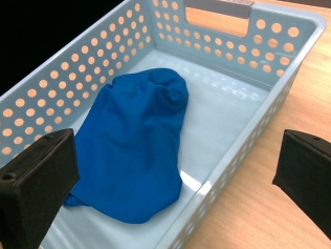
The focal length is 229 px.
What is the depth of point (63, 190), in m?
0.081
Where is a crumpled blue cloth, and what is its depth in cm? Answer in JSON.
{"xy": [137, 143], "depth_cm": 19.8}
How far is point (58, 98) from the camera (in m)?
0.258
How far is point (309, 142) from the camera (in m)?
0.078
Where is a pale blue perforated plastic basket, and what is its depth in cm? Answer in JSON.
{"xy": [268, 60], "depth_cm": 23.2}
